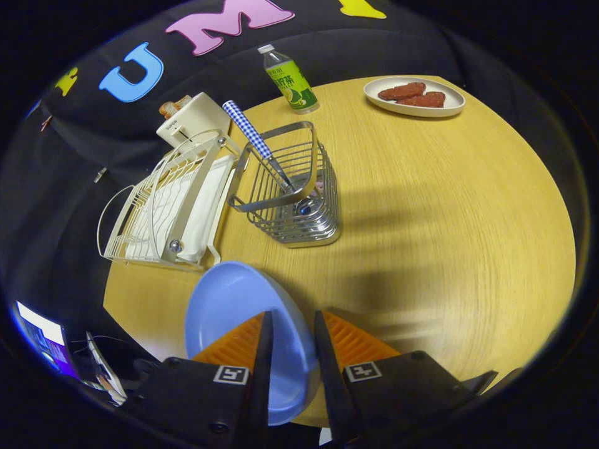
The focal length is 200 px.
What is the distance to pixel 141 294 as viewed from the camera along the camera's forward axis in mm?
322

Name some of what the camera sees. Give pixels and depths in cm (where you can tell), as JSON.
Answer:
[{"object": "white wire dish rack", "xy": [162, 206]}, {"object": "steel wire basket", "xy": [290, 188]}, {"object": "round light-blue plate", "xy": [238, 311], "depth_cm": 18.5}, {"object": "checked-handled spoon", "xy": [253, 137], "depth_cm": 17.7}]

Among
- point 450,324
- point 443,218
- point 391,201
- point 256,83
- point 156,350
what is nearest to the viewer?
point 450,324

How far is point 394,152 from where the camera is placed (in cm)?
23.1

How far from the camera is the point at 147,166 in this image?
2.628 ft

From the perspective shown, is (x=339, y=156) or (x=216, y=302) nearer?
(x=216, y=302)

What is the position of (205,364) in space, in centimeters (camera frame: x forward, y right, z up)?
(6.2, -4.1, -7.1)

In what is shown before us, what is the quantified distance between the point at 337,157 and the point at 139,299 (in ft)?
1.664

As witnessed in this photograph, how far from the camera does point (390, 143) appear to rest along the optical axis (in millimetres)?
241

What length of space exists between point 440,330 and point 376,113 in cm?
36.4

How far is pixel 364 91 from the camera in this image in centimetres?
28.7

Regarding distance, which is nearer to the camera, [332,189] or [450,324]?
[450,324]

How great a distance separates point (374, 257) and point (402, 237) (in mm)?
35

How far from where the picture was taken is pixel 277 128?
178mm

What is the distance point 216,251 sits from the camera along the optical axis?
0.858 feet

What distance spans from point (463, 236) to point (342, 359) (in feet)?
0.539

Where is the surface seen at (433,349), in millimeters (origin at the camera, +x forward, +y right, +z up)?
(110, 114, -118)

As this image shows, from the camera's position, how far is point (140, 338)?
268 millimetres
